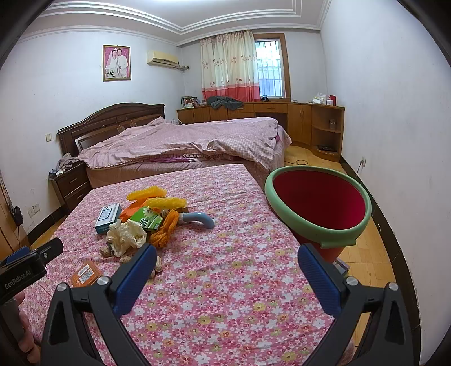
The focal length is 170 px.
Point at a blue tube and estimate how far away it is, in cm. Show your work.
Position in the image: (193, 216)
Edge pixels: (183, 214), (214, 222)
Apparent size = √((214 − 183)² + (222 − 214)²) = 32 px
Physical size ≈ 5.5 cm
Depth = focal length × physical size / apparent size = 170 × 5.5 / 32 = 29.2 cm
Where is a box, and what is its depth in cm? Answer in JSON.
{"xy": [108, 216], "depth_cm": 30.5}
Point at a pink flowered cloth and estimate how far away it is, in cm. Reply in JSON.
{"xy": [230, 298], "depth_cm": 17.3}
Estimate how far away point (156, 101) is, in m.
2.720
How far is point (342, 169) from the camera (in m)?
1.871
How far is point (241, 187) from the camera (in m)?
0.406
